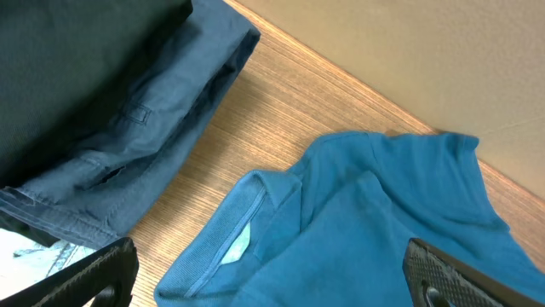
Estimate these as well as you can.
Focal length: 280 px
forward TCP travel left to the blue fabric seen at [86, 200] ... 9.7 cm
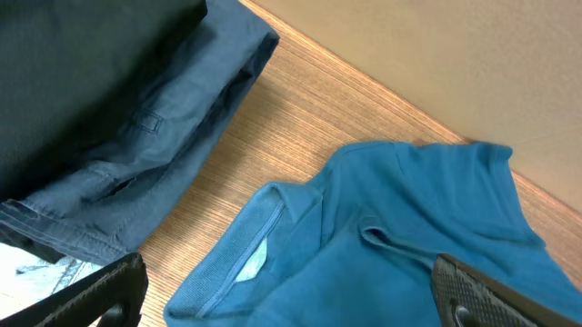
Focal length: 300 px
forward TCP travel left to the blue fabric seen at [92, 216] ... 9.6 cm
